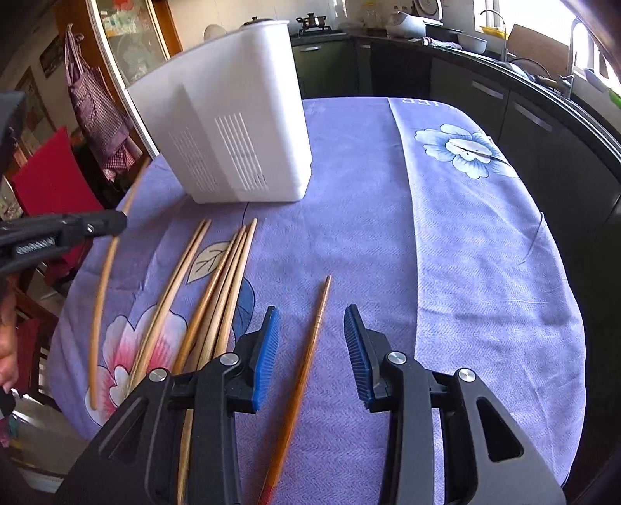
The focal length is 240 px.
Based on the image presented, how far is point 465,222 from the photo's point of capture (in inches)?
6.91

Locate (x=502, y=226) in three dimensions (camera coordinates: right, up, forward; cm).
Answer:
(17.8, 2.8, 16.5)

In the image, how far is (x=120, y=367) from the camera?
5.75 inches

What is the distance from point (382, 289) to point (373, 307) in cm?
1.4

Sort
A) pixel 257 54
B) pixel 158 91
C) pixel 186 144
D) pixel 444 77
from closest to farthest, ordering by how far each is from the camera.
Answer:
1. pixel 257 54
2. pixel 158 91
3. pixel 186 144
4. pixel 444 77

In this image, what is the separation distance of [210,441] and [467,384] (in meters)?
0.082

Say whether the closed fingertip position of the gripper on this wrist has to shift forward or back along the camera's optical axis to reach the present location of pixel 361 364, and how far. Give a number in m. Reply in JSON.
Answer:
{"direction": "back", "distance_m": 0.046}

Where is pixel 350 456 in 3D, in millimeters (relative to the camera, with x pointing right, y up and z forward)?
(24, -113, 99)

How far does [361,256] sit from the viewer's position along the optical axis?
17.4 cm

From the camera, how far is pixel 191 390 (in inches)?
2.45

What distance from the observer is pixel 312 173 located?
0.794 feet

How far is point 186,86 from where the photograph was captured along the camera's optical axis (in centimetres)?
12.5

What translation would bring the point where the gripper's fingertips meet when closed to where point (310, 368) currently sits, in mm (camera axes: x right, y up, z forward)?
(0, -32, 5)

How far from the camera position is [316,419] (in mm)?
116

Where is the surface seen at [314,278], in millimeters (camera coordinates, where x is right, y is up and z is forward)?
(4, -15, 170)

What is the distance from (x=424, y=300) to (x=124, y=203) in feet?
1.430

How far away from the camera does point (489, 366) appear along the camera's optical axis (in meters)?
0.109

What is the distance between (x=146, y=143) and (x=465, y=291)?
137.9 centimetres

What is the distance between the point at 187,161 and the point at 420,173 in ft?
0.763

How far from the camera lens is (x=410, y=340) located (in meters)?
0.133

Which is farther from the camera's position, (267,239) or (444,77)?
(444,77)

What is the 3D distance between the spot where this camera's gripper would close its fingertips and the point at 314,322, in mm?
22

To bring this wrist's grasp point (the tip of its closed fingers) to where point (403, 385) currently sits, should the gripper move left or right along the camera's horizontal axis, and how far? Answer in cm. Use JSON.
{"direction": "right", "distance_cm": 3.0}

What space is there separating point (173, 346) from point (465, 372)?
0.617ft

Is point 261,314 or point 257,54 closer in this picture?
point 257,54

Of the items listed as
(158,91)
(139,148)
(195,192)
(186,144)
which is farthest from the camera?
(139,148)
